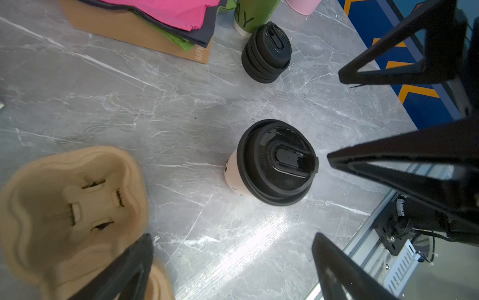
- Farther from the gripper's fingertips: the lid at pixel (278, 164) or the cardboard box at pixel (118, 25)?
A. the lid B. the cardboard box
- B.
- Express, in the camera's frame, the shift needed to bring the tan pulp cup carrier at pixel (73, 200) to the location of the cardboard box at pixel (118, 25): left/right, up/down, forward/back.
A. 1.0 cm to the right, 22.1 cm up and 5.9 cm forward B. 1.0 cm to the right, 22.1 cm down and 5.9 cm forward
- A.
